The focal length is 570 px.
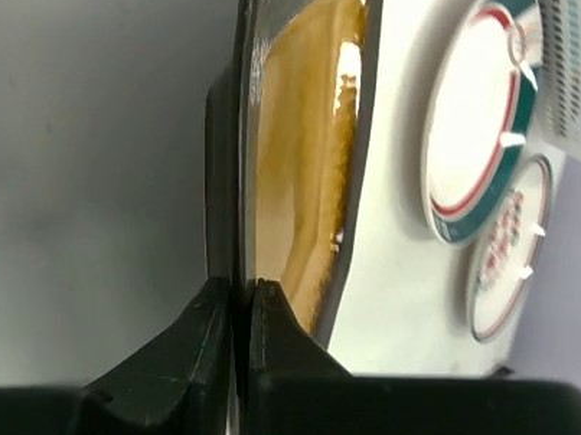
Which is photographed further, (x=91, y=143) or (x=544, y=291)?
(x=544, y=291)

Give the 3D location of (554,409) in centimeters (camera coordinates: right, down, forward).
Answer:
(1.6, 1.1, 3.3)

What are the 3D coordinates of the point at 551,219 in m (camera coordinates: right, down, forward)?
(0.354, 0.003, 0.779)

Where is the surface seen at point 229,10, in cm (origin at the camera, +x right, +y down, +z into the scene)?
(-2.5, -8.3, 22.7)

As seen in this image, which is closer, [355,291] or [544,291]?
[355,291]

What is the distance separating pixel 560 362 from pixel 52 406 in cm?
88.2

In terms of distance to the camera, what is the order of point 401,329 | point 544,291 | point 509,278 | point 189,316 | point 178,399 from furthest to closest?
point 544,291
point 509,278
point 401,329
point 189,316
point 178,399

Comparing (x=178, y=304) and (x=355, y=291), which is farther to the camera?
(x=355, y=291)

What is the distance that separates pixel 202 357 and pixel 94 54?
0.133 metres

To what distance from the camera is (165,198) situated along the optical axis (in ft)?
0.743

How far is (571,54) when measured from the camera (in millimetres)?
464

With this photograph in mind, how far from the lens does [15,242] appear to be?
0.181 meters

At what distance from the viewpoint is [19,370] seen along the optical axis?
0.195m

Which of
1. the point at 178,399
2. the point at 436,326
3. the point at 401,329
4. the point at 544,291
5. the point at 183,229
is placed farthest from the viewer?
the point at 544,291

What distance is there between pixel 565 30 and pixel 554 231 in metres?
0.398

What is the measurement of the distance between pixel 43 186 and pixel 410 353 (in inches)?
14.90

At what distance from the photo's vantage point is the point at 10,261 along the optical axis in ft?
0.597

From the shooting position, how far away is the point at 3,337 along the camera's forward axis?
0.613ft

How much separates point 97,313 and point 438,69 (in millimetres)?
260

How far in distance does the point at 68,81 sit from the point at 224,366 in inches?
4.59

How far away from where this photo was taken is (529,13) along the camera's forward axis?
1.439ft

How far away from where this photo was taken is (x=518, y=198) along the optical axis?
0.593m

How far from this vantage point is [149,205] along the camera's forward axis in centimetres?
22.1
